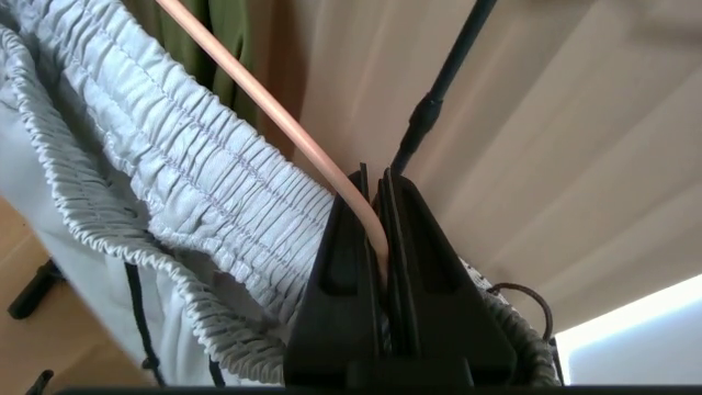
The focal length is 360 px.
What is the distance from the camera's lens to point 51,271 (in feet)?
3.243

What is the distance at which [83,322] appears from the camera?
970 mm

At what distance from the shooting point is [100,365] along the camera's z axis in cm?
93.3

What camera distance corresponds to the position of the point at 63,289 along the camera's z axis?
1.001m
